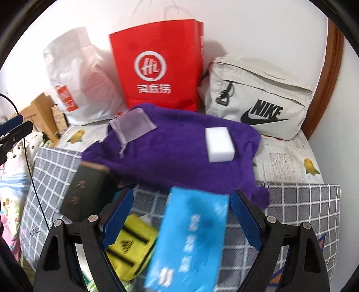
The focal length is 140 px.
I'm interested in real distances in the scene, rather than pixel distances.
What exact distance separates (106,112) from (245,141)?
40.5cm

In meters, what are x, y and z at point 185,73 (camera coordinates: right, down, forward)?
(0.007, -0.189, 0.291)

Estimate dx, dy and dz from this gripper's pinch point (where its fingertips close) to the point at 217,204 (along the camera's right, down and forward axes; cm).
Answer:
(4.7, 3.5, 4.8)

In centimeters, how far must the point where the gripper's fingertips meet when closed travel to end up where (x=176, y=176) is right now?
14.0

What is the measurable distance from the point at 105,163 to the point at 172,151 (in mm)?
149

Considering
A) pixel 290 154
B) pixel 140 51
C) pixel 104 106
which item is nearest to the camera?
pixel 140 51

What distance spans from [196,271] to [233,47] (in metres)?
0.536

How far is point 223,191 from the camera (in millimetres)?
244

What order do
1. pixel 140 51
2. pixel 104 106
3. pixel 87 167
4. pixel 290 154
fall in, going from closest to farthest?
pixel 87 167 → pixel 140 51 → pixel 290 154 → pixel 104 106

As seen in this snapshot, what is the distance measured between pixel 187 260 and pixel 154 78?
0.379 metres

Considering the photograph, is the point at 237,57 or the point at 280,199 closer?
the point at 280,199

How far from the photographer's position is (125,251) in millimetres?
159

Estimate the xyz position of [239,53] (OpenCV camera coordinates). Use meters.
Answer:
(0.185, -0.320, 0.332)

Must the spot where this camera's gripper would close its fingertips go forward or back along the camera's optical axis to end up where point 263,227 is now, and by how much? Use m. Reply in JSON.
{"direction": "back", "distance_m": 0.067}

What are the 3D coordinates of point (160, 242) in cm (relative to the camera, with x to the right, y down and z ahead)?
(-2.8, 11.5, 15.0)

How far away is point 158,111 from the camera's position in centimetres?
36.9

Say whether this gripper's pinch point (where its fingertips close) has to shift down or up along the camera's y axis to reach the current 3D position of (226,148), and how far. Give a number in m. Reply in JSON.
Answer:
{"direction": "up", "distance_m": 0.046}

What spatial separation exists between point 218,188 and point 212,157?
6.6cm

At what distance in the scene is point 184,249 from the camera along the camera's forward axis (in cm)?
14.0

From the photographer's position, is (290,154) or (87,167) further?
(290,154)

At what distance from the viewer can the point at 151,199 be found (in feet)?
0.800

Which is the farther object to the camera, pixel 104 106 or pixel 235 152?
pixel 104 106

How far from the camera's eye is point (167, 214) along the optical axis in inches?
6.90

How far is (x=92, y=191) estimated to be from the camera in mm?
188

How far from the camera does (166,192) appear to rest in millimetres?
244

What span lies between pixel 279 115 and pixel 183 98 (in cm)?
26.3

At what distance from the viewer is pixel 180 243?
5.74 inches
